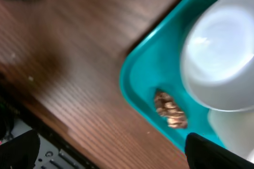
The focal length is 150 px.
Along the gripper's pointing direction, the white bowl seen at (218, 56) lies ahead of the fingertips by 112 mm.
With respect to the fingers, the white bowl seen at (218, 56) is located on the right.
